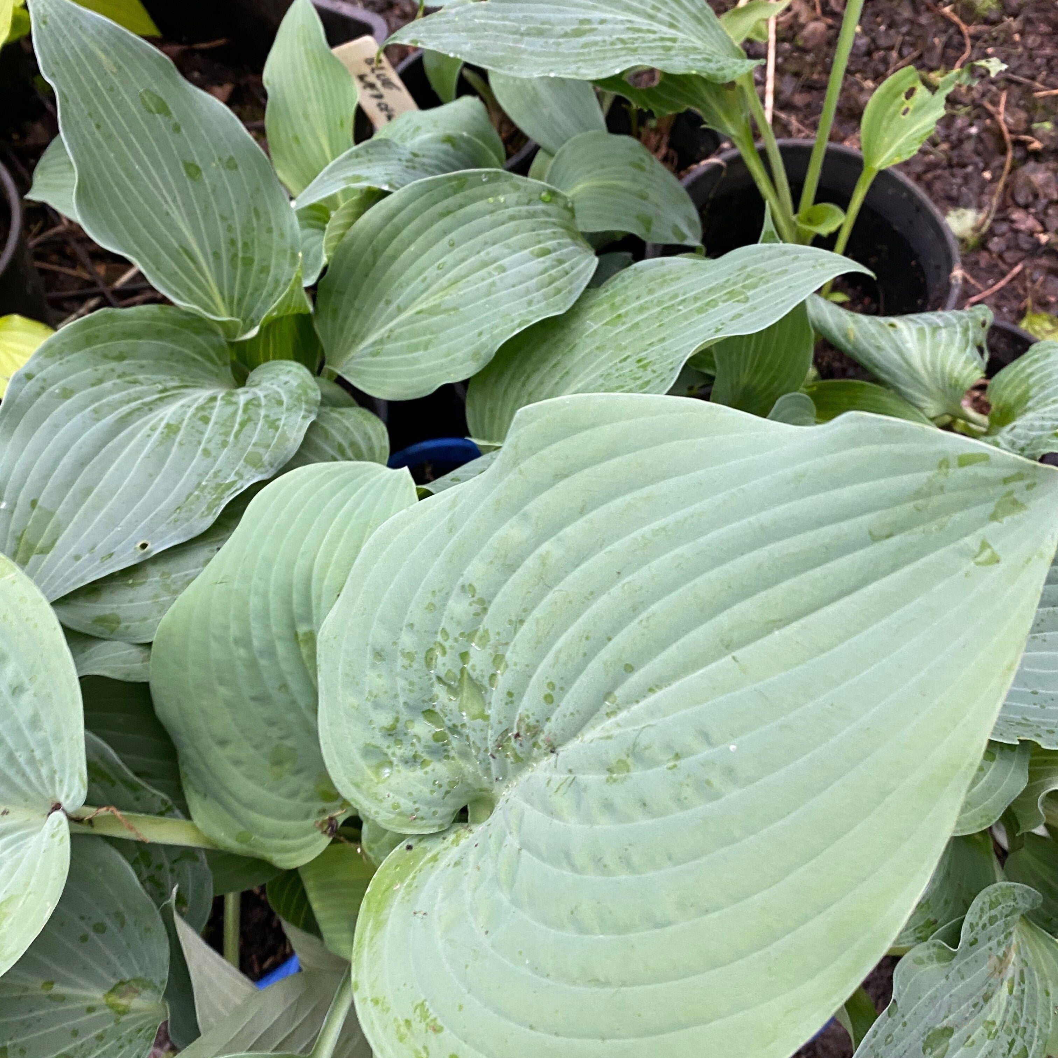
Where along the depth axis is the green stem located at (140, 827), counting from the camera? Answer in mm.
336
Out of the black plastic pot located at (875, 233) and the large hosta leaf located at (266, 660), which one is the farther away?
black plastic pot
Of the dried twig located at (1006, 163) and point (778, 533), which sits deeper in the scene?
dried twig located at (1006, 163)
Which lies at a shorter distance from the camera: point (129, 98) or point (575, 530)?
point (575, 530)
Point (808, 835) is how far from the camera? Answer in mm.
236
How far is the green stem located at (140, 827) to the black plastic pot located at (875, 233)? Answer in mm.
533
